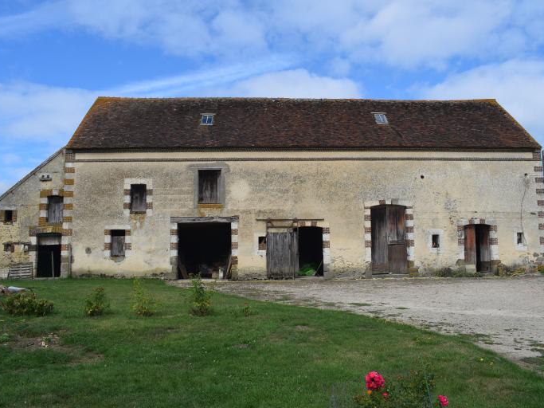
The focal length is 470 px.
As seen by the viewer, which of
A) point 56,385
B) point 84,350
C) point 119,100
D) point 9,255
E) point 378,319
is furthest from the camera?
point 119,100

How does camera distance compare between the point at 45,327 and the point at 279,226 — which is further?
the point at 279,226

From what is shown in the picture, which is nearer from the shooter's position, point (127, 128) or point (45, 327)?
point (45, 327)

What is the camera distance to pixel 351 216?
1925 cm

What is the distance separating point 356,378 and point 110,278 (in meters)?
14.8

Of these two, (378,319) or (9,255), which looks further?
(9,255)

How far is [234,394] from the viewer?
506 centimetres

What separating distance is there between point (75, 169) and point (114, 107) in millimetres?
4008

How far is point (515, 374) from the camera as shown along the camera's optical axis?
5.58 meters

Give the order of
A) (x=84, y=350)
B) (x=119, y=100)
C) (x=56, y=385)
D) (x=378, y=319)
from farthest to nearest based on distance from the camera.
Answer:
(x=119, y=100) → (x=378, y=319) → (x=84, y=350) → (x=56, y=385)

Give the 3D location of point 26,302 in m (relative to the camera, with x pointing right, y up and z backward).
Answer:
(-4.46, -1.79, -8.60)

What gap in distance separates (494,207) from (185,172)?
12.9m

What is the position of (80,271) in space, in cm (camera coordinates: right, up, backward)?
(-745, -262, -1842)

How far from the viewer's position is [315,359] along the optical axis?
626 cm

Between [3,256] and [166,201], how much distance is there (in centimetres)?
675

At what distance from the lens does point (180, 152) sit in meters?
19.2

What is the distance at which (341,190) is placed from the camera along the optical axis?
63.4ft

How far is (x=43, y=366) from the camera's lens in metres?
6.03

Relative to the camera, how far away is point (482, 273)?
19459 mm

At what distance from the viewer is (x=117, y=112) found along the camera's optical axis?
2110 centimetres

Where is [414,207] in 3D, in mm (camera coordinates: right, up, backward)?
(5870, -147, -19541)

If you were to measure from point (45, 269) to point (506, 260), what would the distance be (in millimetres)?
19044

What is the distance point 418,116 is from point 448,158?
2.92m
